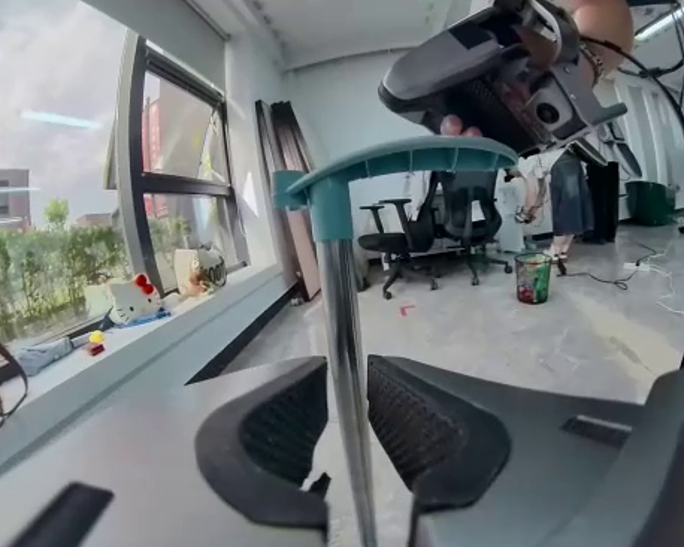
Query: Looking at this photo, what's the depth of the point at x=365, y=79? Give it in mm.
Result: about 2212 mm
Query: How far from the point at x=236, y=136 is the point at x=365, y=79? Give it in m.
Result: about 1.830 m
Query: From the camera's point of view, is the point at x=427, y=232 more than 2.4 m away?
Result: no
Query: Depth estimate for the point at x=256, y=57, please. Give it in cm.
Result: about 156.3 cm
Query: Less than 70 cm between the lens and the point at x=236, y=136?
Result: no
